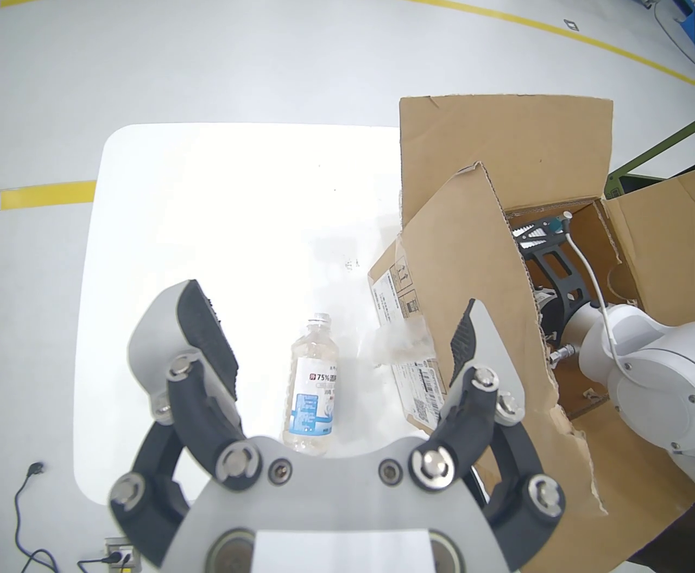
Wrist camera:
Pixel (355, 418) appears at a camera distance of 0.397 meters.
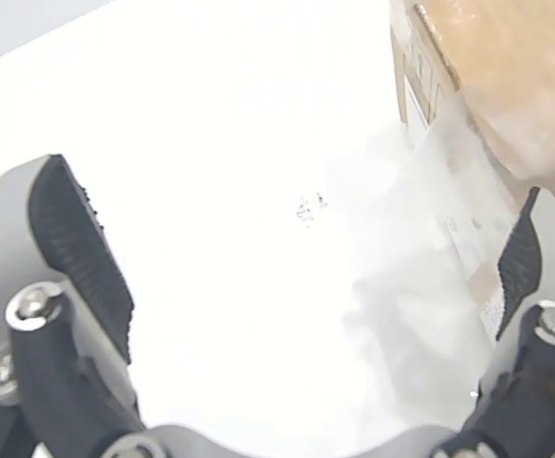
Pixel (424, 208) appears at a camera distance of 0.304 meters.
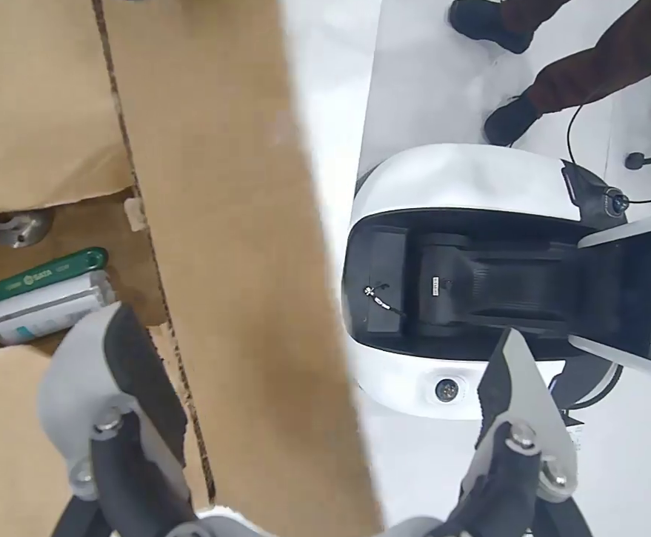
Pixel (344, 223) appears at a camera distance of 0.377 meters.
